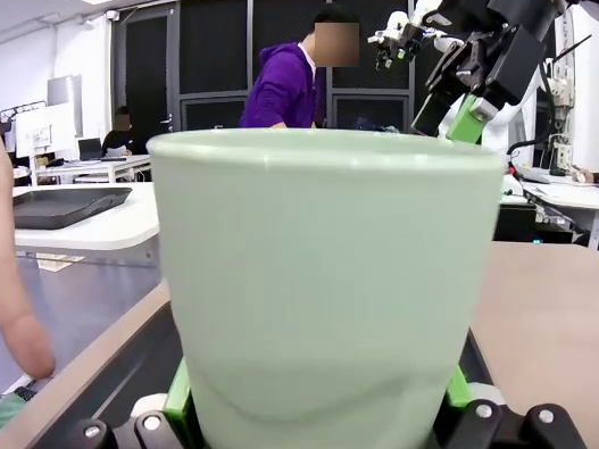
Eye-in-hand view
how far is the tumbler located at (x=324, y=298) from the surface at (x=211, y=19) in real life
Report lengths in inches. No need to be exact. Write numbers in words. Answer: One hundred ninety-five inches
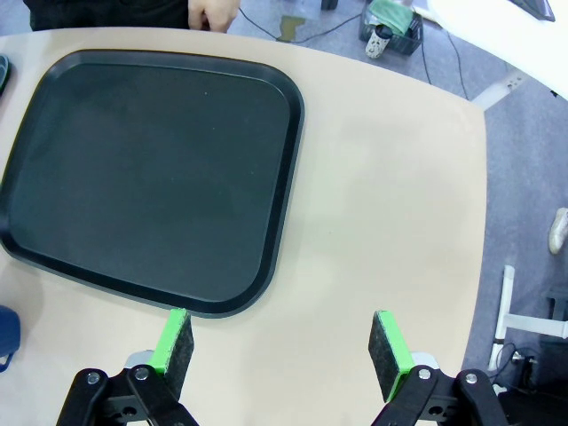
how far is the surface at (x=160, y=103) from the surface at (x=418, y=303) in real life
Report lengths in inches. No need to be exact. Write numbers in words. Answer: Fourteen inches
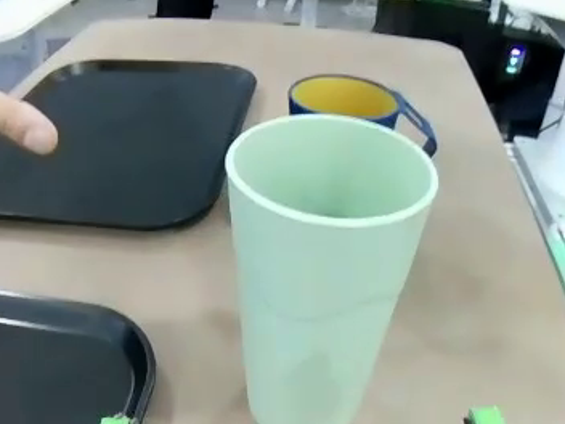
how far is the surface at (x=74, y=288) from the mint-green tumbler located at (x=328, y=273) in real life
Report lengths in inches. No need to be exact. Write numbers in words. Answer: Ten inches
